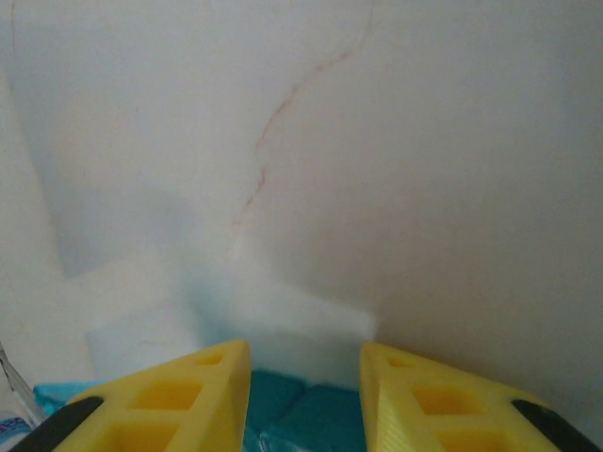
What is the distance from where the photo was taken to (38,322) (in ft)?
1.11

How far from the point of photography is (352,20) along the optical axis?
71 millimetres

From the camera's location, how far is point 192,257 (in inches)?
5.26

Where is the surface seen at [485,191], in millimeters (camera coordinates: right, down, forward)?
(33, -6, 66)

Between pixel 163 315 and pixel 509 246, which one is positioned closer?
pixel 509 246

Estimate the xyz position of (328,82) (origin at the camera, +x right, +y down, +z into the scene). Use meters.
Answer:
(0.006, -0.030, 0.078)

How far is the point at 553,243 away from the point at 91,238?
19.8 cm

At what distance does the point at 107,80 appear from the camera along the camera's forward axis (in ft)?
0.44

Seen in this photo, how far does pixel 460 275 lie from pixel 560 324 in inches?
0.71

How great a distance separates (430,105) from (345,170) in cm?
2.3

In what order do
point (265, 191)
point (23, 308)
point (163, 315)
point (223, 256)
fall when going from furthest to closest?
point (23, 308) > point (163, 315) > point (223, 256) > point (265, 191)

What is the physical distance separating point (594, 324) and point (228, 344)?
7.2 centimetres

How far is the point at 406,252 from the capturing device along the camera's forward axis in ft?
0.26

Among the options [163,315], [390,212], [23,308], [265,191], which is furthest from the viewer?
[23,308]

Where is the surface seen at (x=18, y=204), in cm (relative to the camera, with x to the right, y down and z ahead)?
(-19.9, -1.5, 25.9)

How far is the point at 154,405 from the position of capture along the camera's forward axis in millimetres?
71

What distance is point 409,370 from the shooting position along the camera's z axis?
74mm

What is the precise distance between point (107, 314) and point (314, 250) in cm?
16.7

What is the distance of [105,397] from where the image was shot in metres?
0.07

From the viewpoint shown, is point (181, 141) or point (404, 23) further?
point (181, 141)

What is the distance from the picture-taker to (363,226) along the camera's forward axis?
84 mm

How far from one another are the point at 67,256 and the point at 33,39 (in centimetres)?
12.2

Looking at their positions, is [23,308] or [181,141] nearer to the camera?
[181,141]
